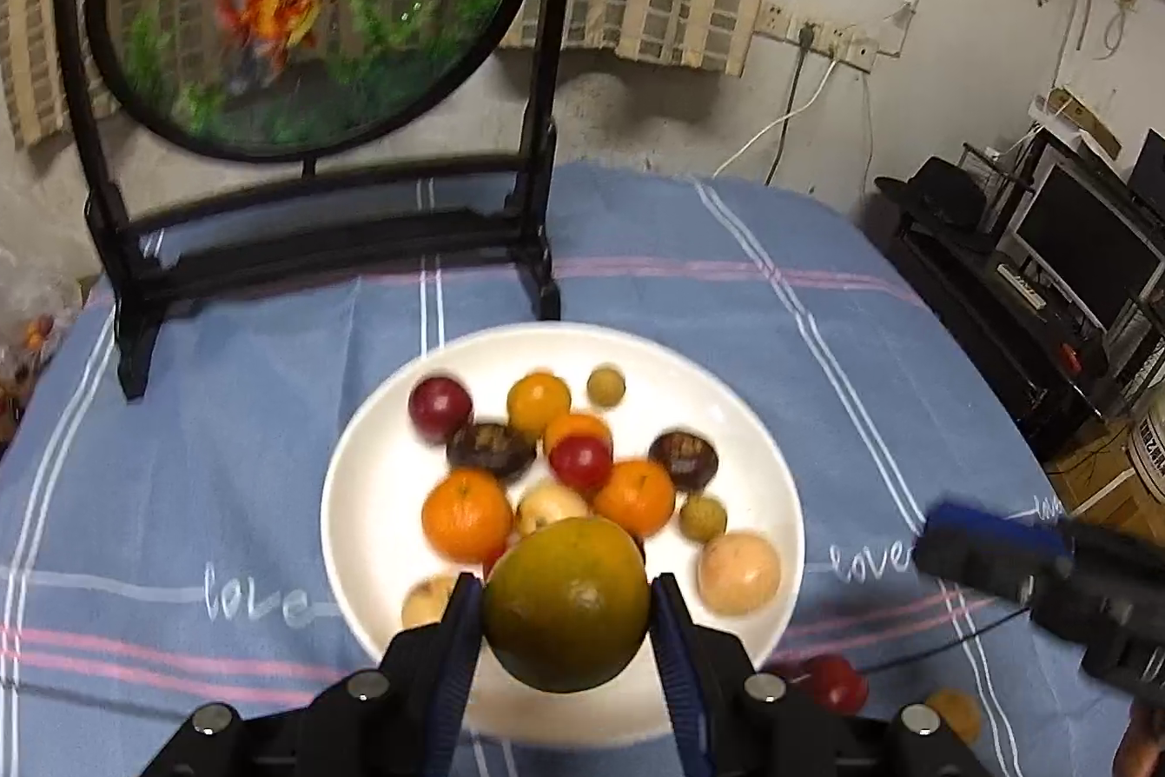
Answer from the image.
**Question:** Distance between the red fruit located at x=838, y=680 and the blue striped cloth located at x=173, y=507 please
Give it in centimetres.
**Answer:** 38.2 centimetres

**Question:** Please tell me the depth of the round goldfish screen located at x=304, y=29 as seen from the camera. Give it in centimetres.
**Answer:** 22.8 centimetres

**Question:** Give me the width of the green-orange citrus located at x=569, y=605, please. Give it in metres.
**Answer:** 0.037 metres

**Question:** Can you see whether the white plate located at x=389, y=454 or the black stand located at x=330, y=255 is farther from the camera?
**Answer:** the black stand

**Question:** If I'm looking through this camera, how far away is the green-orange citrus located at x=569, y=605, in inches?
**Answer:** 4.2 inches

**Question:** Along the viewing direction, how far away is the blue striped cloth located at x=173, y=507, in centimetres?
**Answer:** 25.8 centimetres

